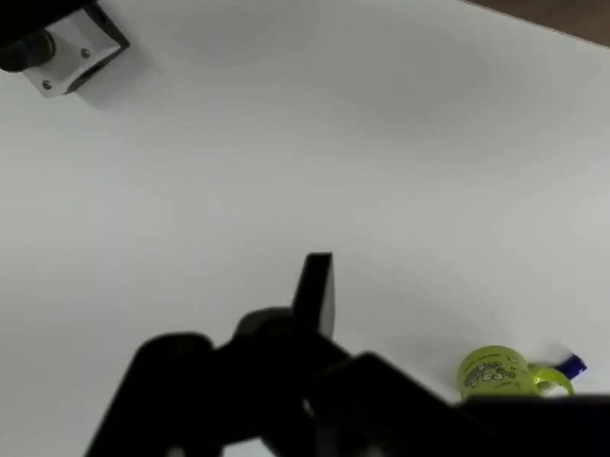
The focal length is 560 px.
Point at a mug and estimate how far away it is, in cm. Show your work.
Pixel: (497, 372)
Edge pixels: (458, 373), (556, 370)
Size in the image = √((556 − 458)² + (373 − 370)²) = 98 px
True size ≈ 11.2 cm
Distance from the camera = focal length × true size / size in the image = 560 × 11.2 / 98 = 64.0 cm
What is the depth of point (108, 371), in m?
0.692
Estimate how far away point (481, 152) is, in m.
0.573
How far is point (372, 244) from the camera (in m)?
0.615
